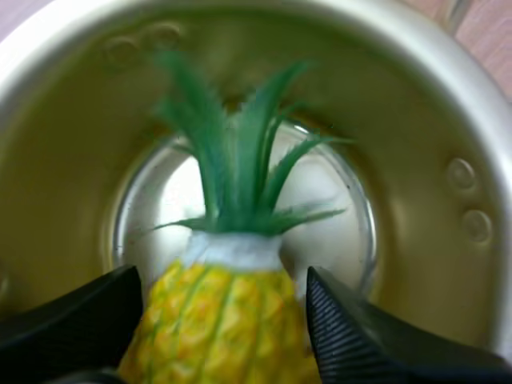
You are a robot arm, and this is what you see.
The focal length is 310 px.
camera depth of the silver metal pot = 10.2 cm.
